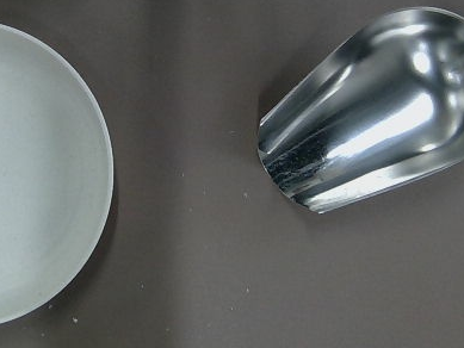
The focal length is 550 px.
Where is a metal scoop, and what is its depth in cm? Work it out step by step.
Pixel: (404, 101)
Endpoints: (391, 13), (449, 166)
Span in pixels = sqrt((449 - 391)^2 + (166 - 13)^2) = 164 px
Physical span ≈ 9.6 cm
Distance = focal length * physical span / span in pixels = 550 * 9.6 / 164 = 32.2 cm
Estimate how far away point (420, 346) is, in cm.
35.4
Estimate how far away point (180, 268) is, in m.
0.367
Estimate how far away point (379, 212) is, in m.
0.358
